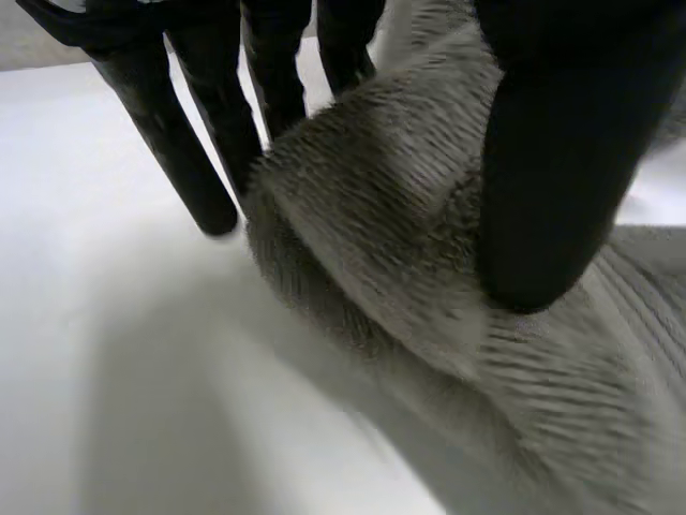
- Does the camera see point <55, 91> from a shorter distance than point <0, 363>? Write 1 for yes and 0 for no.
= 0
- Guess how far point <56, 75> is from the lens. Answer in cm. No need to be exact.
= 49
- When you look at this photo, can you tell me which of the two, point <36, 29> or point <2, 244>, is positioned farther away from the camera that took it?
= point <36, 29>
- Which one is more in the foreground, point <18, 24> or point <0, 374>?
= point <0, 374>
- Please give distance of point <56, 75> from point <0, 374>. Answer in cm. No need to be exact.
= 48
